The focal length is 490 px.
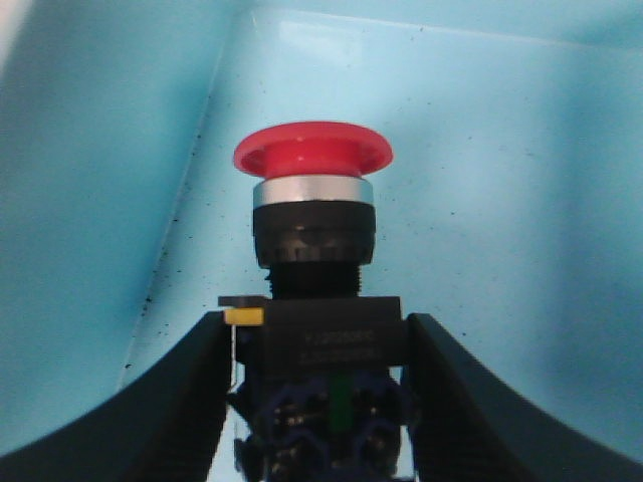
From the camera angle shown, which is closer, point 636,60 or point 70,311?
point 70,311

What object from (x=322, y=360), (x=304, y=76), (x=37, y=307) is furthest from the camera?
(x=304, y=76)

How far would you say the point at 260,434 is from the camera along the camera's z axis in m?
0.067

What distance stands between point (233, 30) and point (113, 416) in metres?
0.191

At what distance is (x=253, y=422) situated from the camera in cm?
7.0

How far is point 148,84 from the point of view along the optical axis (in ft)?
0.579

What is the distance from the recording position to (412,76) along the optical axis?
0.220 m

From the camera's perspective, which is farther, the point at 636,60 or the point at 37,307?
the point at 636,60

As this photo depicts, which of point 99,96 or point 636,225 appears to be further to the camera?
point 636,225

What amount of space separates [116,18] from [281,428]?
0.139 metres

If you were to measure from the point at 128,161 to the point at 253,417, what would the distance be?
127mm

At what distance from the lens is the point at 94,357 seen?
0.176m

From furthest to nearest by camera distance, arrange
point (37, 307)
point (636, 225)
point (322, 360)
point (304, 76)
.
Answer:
point (304, 76)
point (636, 225)
point (37, 307)
point (322, 360)

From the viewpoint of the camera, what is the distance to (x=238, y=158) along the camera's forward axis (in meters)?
0.125

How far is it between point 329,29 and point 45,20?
130 mm

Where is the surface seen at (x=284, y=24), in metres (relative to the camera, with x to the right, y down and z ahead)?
(-0.015, -0.095, 0.230)

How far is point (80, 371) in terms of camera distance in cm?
16.9

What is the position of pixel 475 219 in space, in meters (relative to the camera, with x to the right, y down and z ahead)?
(0.065, -0.004, 0.205)

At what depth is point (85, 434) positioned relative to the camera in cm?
7.4

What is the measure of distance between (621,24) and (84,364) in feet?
0.798

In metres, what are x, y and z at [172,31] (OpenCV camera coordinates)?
(-0.054, -0.073, 0.185)

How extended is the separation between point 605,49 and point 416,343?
0.577 feet

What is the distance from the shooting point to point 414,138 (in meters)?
0.214
